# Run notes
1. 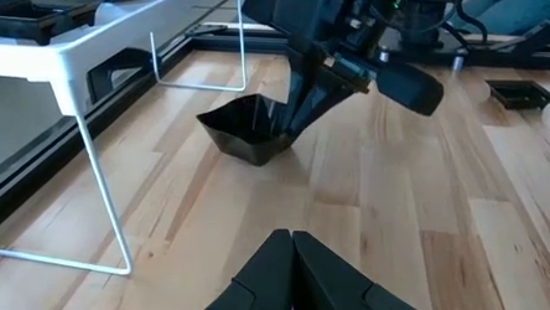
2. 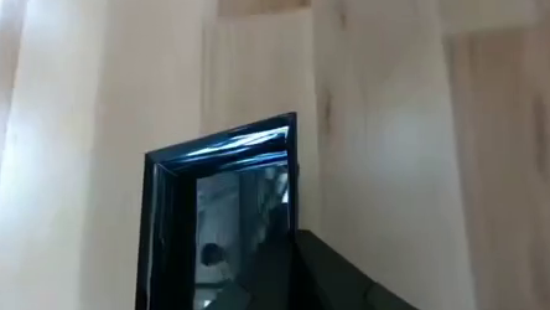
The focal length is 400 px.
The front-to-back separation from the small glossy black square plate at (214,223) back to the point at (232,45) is 3 cm.
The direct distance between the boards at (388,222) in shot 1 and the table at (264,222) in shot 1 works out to 10 cm.
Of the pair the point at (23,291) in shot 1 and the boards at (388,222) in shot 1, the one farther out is the boards at (388,222) in shot 1.
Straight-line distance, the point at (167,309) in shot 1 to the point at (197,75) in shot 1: 41 cm.
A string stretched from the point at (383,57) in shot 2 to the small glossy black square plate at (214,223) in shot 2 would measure 8 cm.
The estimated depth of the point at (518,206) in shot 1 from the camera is 34 cm.
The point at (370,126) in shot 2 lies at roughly 13 cm from the camera.
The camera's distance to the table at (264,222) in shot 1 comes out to 32 cm.
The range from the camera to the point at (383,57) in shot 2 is 14 cm.
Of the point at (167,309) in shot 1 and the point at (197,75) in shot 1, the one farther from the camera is the point at (197,75) in shot 1.
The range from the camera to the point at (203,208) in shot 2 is 13 cm.
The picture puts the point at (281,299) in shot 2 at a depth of 7 cm.
